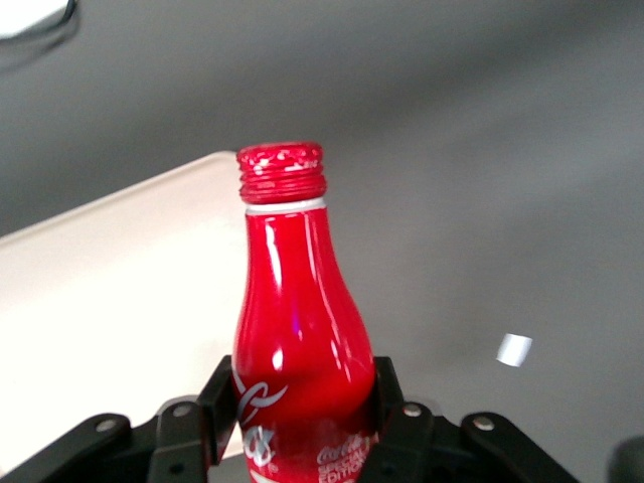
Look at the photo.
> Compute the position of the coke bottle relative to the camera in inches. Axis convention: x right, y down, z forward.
(-0.3, 1.1, 4.4)
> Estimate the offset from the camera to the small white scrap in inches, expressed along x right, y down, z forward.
(6.6, 3.8, 13.6)
